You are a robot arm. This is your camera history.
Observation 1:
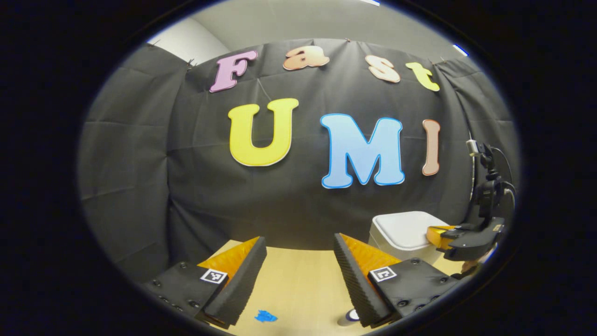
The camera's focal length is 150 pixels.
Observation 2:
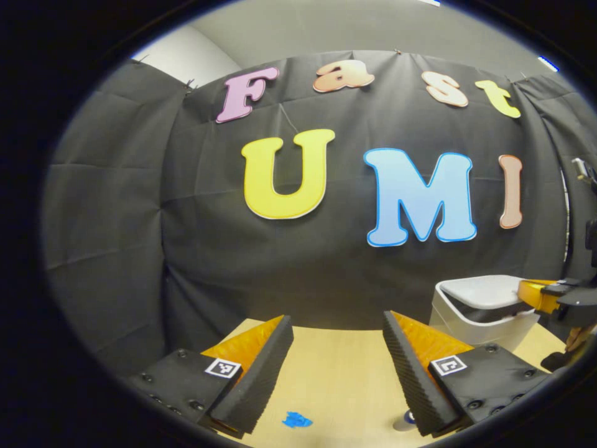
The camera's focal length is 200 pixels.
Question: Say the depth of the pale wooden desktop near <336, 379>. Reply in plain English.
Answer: I'd estimate 14.8 inches.

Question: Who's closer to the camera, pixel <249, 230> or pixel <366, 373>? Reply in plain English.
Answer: pixel <366, 373>

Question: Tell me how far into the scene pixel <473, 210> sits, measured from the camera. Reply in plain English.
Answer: I'd say 18.2 inches.

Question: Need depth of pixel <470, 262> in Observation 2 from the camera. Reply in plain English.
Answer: It's about 18.1 inches away.

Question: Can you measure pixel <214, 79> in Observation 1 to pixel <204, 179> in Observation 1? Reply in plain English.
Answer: approx 29.3 inches

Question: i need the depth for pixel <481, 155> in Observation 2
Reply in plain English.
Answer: About 17.9 inches from the camera.

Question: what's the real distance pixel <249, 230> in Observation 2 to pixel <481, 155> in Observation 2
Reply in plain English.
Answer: The distance is about 36.4 inches.

